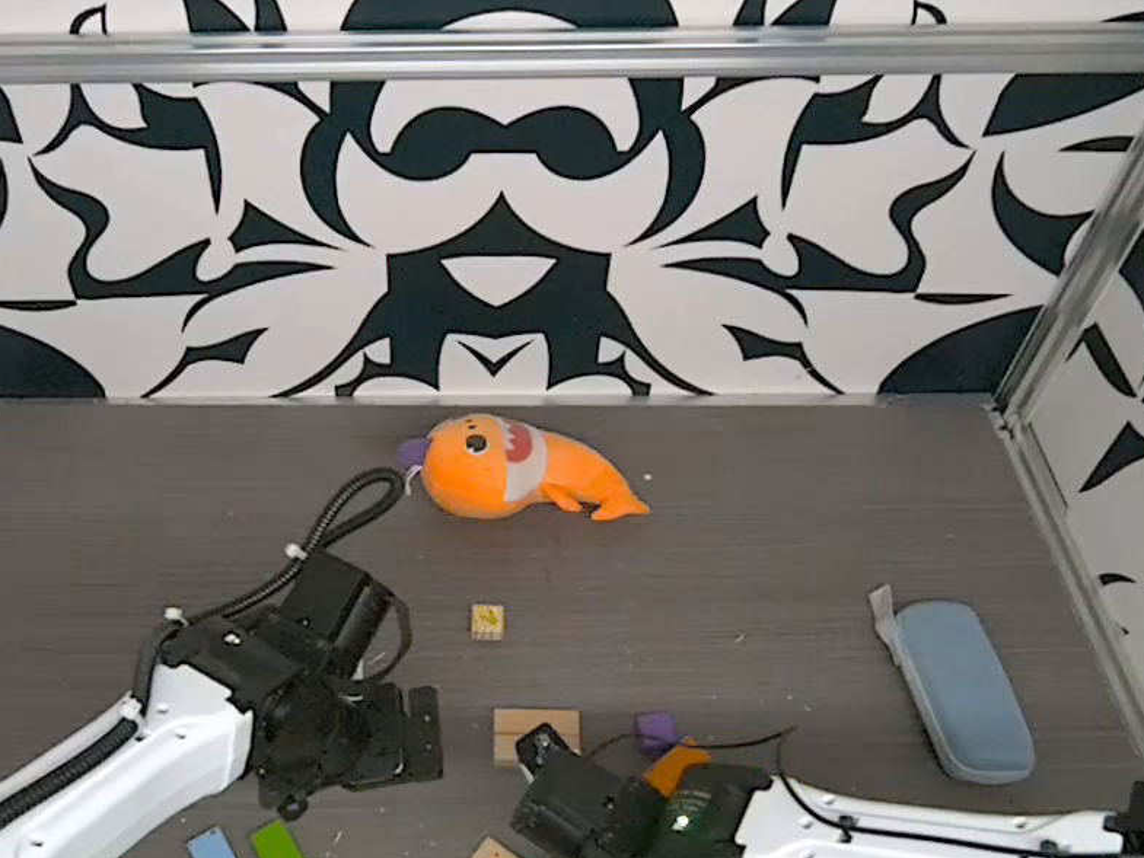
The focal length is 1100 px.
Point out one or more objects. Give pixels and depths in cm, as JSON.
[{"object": "orange plush fish toy", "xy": [468, 466], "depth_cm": 107.3}]
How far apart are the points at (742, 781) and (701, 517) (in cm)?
54.4
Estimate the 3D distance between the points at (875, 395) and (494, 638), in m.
0.573
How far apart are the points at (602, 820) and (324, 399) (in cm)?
74.3
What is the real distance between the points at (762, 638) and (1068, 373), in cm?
48.9
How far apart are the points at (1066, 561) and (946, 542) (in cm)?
14.1
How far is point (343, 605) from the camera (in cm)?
68.3
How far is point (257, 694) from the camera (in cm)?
58.4
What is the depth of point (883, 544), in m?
1.127
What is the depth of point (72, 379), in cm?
125.2
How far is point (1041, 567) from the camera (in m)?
1.119
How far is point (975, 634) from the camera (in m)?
1.015
